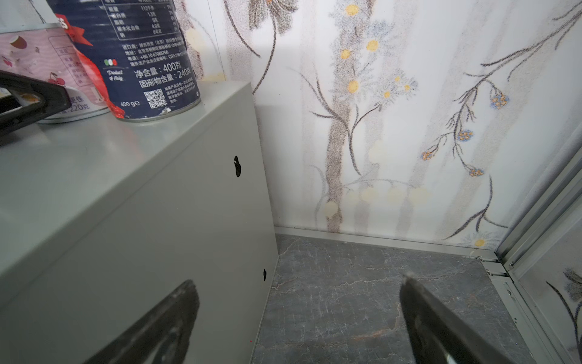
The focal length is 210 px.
| L/R offset from the jaws to the short pink can | 7 inches left |
| camera range to the short pink can | 6 inches |
| the short pink can vert. offset from the tool axis, wrist cam | 3 inches up |
